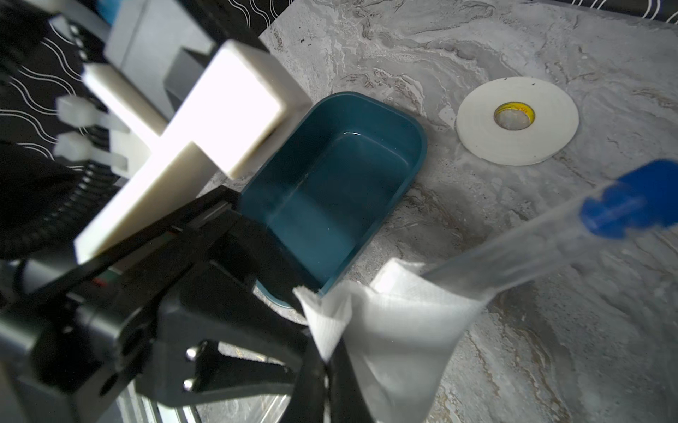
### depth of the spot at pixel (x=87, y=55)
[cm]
Maybe 7.4 centimetres.

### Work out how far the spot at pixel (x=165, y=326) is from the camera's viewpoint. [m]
Roughly 0.080 metres.

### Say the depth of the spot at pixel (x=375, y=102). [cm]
It's roughly 29.4 centimetres from the lens.

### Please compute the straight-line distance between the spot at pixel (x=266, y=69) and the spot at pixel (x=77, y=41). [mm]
Roughly 64 millimetres in a straight line.

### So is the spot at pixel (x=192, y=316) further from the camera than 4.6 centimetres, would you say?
Yes

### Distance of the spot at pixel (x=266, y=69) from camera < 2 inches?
No

